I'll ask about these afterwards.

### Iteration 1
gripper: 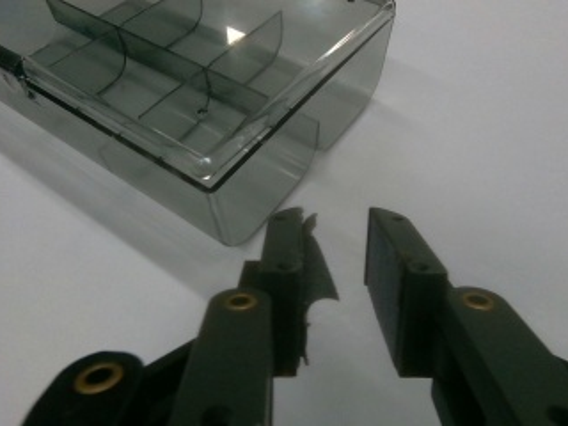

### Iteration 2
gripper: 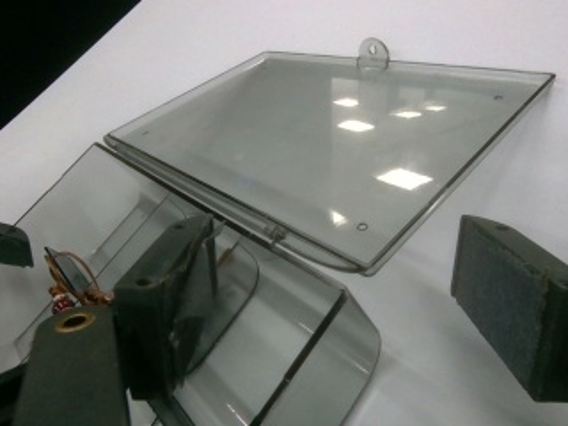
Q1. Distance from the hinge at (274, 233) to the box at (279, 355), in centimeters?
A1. 5.0

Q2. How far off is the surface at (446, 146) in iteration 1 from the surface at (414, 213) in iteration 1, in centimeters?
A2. 4.4

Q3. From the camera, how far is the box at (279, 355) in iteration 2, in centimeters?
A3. 14.0

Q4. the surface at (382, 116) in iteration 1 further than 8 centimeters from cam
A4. yes

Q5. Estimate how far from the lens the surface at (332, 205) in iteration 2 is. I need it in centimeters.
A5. 16.8

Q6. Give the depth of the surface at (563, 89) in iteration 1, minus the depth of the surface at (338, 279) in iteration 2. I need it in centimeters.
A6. 5.2

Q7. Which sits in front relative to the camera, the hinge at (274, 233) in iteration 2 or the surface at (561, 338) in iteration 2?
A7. surface at (561, 338) in iteration 2

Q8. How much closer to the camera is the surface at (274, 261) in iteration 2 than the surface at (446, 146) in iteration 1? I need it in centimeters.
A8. 2.4

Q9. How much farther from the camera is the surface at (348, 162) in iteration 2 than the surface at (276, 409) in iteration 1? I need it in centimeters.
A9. 5.6

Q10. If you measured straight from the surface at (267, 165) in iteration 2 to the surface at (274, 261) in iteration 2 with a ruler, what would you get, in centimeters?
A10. 6.4

